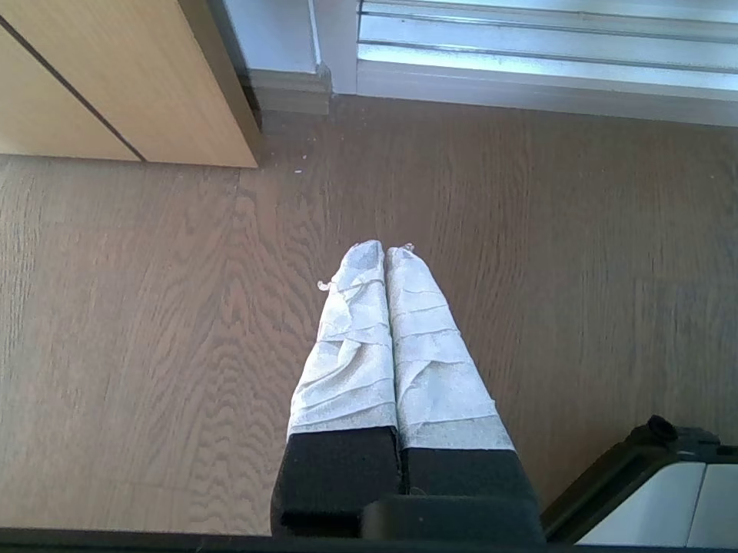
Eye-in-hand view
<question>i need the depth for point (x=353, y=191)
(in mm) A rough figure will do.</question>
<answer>685 mm</answer>
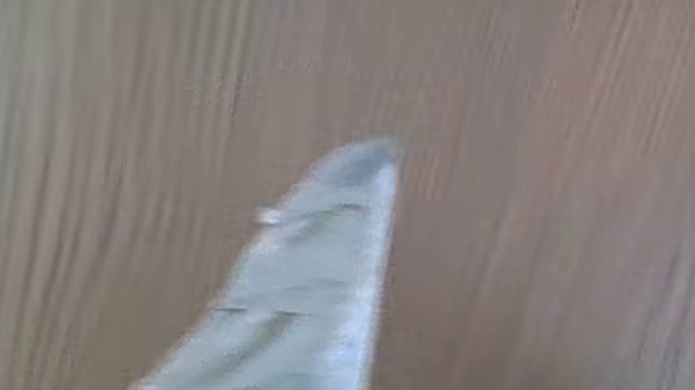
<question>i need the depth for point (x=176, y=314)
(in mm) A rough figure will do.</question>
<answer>381 mm</answer>
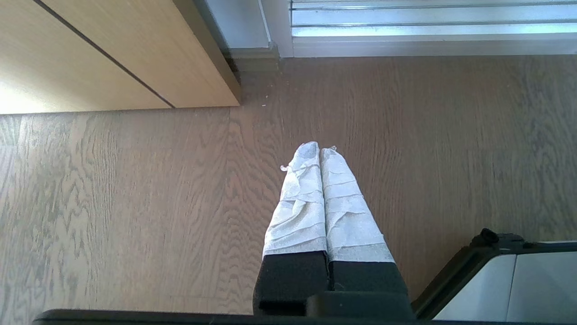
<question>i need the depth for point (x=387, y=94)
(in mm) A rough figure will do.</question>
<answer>678 mm</answer>
